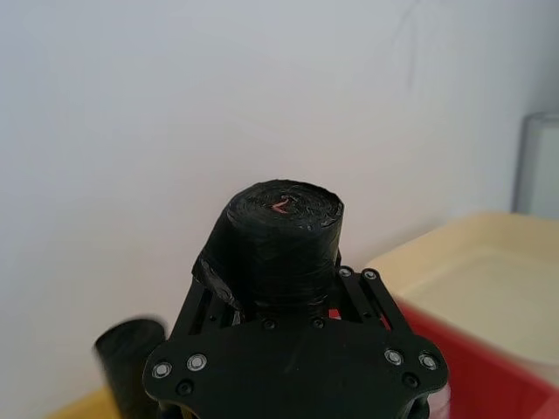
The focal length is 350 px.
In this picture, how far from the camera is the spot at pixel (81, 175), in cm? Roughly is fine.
32 centimeters
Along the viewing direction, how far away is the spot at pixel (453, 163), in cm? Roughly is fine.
66 centimeters
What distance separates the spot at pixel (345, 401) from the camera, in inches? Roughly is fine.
4 inches
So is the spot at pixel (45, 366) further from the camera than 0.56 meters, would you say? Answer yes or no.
no
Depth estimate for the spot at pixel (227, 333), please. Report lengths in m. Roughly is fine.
0.11 meters
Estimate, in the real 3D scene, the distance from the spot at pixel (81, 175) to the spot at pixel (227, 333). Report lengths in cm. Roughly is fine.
28 centimeters
